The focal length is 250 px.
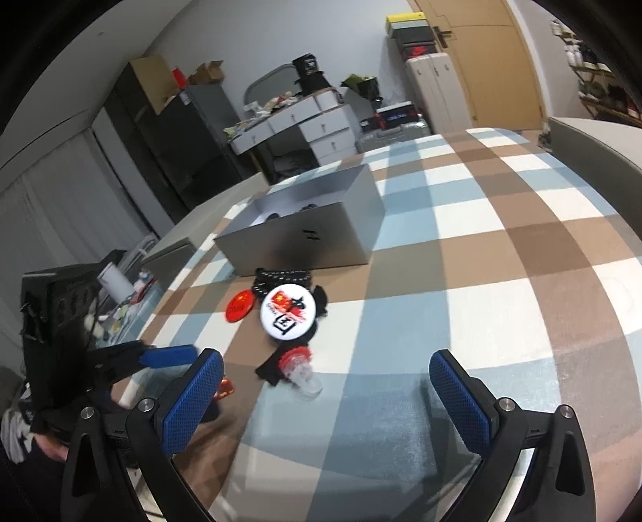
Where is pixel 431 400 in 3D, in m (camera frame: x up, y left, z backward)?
(-0.065, -0.055, -0.112)

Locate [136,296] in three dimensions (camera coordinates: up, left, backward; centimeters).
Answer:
(-8.0, 85.9, -86.4)

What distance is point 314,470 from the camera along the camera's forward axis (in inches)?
4.18

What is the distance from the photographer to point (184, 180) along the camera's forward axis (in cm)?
208.6

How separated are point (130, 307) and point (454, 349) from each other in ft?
3.69

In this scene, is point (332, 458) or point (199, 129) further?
point (199, 129)

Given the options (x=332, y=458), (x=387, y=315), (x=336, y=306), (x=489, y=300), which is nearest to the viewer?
(x=332, y=458)

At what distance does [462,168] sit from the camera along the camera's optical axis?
29.0 cm

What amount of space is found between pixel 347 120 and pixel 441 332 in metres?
1.72

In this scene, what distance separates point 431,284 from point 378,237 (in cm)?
9.0

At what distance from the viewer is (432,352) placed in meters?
0.13

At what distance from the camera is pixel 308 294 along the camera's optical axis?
7.11 inches

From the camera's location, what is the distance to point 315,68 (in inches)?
49.22

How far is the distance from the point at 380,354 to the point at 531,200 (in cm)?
22.3

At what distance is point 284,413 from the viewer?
143mm

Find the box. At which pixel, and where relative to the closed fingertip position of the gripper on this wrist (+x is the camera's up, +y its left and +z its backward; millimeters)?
(305, 233), offset (78, 21, -92)

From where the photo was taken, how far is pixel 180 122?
158.0cm

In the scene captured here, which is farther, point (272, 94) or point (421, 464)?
point (272, 94)
